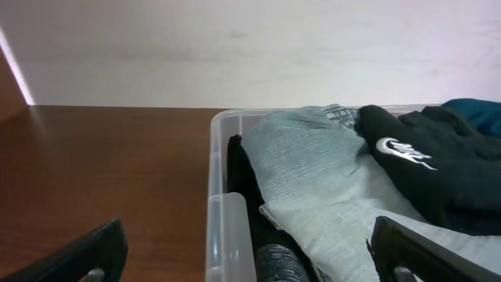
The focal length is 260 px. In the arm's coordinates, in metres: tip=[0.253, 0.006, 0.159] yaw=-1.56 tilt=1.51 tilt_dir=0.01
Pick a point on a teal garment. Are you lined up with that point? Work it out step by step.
Teal garment: pixel (481, 112)
Where the gripper would land if lowered vertically: below the image
Gap right in the image ≈ 0.252 m
Gap up in the image ≈ 0.191 m
Image right, in the arm's axes = (cos(yaw), sin(yaw)) = (cos(-1.56), sin(-1.56)) = (0.011, -1.000)
Image up, in the arm's axes = (-sin(yaw), cos(yaw)) = (1.000, 0.011)
Move = gap right × image right + gap up × image up = 0.252 × (0.011, -1.000) + 0.191 × (1.000, 0.011) = (0.194, -0.250) m
Target = tip + move = (0.253, 0.006) + (0.194, -0.250) = (0.447, -0.244) m
Distance to move = √(0.194² + (-0.250)²) = 0.316 m
Lined up (within 0.02 m)? 0.316 ≥ 0.02, so no
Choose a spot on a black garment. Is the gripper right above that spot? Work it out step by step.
Black garment: pixel (439, 160)
Where the gripper would land if lowered vertically: below the image
Gap right in the image ≈ 0.132 m
Gap up in the image ≈ 0.080 m
Image right, in the arm's axes = (cos(yaw), sin(yaw)) = (cos(-1.56), sin(-1.56)) = (0.011, -1.000)
Image up, in the arm's axes = (-sin(yaw), cos(yaw)) = (1.000, 0.011)
Move = gap right × image right + gap up × image up = 0.132 × (0.011, -1.000) + 0.080 × (1.000, 0.011) = (0.081, -0.131) m
Target = tip + move = (0.253, 0.006) + (0.081, -0.131) = (0.334, -0.125) m
Distance to move = √(0.081² + (-0.131)²) = 0.154 m
Lined up (within 0.02 m)? 0.154 ≥ 0.02, so no
